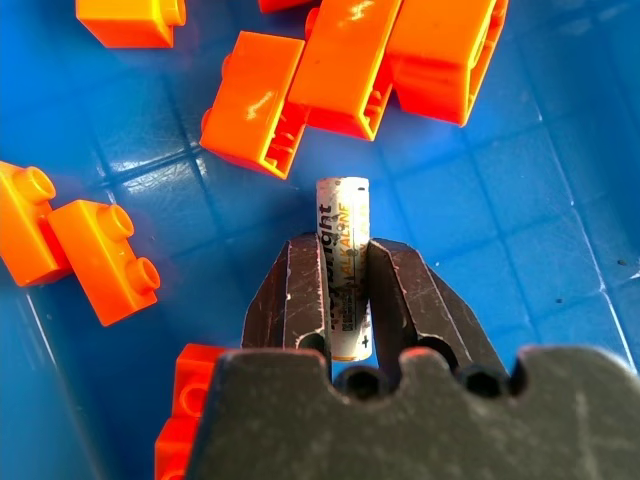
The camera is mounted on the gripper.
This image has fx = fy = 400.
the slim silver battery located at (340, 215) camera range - 9.9 centimeters
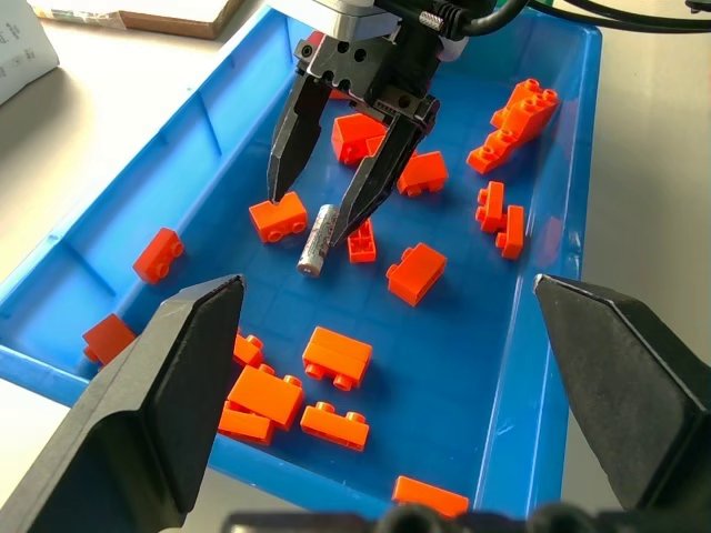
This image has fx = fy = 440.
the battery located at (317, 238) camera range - 24.9 centimeters
